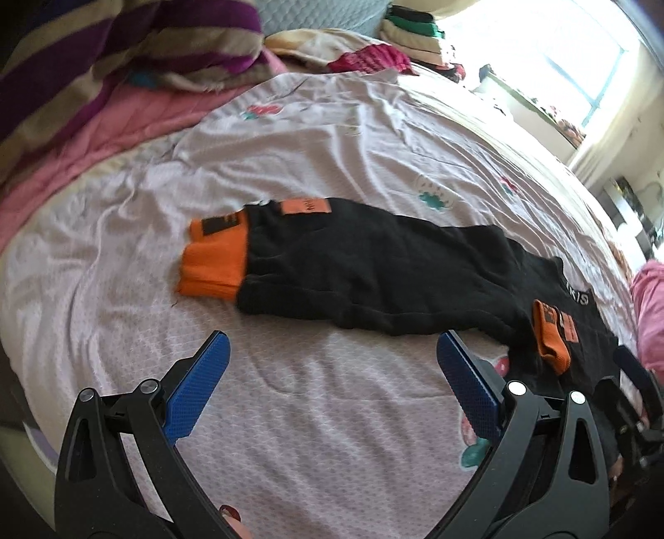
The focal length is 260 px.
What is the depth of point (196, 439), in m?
0.104
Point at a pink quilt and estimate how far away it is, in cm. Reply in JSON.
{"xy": [135, 117], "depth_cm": 23.0}
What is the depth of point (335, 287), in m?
0.173
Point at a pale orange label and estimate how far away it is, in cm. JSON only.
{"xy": [291, 206], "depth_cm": 21.7}
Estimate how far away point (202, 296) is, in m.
0.156
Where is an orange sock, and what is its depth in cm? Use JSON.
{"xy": [213, 268], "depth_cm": 16.0}
